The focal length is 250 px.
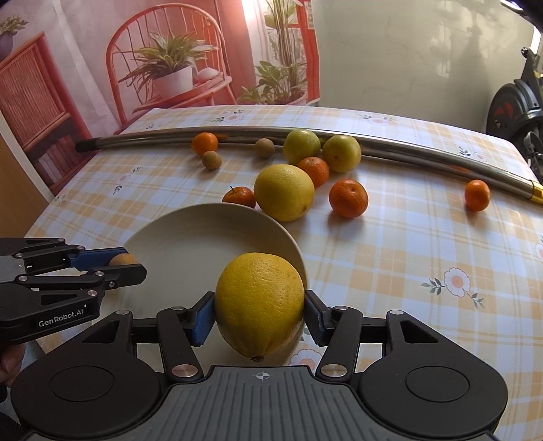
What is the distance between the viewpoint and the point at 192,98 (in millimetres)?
744

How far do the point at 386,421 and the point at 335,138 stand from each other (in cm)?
28.2

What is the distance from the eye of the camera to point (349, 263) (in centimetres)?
21.4

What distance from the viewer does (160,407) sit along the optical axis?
4.3 centimetres

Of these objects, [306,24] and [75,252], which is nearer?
[75,252]

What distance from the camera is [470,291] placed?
0.546 ft

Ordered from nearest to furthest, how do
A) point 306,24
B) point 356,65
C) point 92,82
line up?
point 92,82, point 306,24, point 356,65

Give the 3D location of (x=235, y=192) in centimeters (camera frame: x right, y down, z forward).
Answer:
(-2.5, -4.5, 25.7)

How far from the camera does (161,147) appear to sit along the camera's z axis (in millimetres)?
417

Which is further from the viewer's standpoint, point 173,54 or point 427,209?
point 173,54

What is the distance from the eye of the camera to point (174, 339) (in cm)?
7.3

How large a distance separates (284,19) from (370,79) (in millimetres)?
572

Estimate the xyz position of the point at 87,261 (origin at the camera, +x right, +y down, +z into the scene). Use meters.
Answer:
(-0.153, 0.021, 0.186)

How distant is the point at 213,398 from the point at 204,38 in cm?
92.5

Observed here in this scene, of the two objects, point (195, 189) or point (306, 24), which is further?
point (306, 24)

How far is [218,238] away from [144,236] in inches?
3.12

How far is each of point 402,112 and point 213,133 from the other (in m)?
1.248

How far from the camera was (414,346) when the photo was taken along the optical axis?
61 millimetres

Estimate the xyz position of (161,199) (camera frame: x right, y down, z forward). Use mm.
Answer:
(-130, -50, 318)

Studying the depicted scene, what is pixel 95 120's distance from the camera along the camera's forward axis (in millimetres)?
582

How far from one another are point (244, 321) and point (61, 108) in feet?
2.550

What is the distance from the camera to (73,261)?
0.571 feet

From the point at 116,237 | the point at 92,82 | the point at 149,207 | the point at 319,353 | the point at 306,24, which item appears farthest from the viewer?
the point at 306,24
